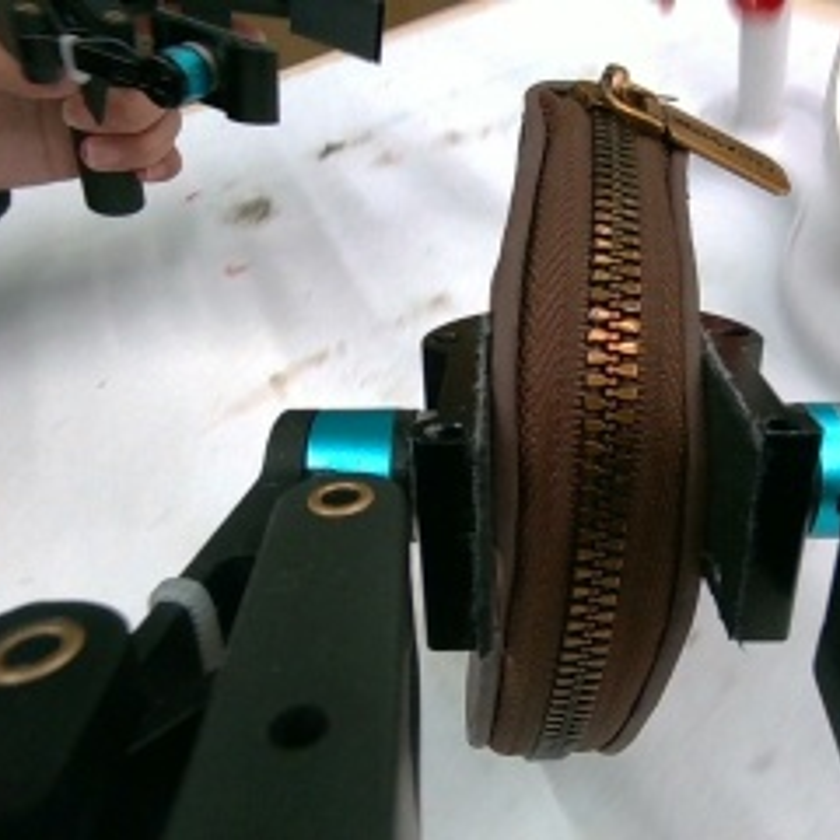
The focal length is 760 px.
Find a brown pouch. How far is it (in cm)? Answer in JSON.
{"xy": [593, 320], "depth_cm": 9.4}
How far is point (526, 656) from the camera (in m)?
0.097
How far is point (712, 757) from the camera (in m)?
0.164
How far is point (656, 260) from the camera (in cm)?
9.9
